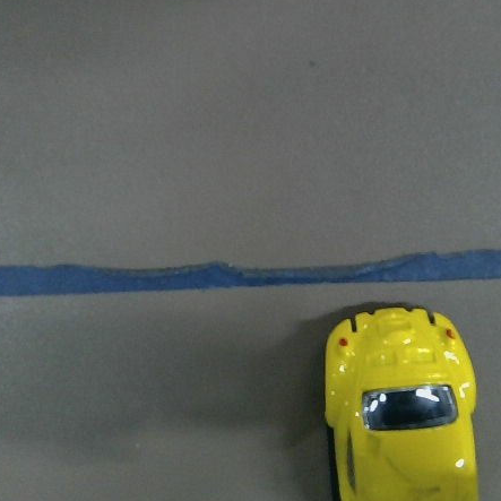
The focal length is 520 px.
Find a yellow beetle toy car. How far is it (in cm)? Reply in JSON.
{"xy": [398, 370], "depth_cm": 15.0}
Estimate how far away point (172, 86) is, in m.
0.162
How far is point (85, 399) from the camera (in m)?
0.179
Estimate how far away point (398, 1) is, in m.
0.160
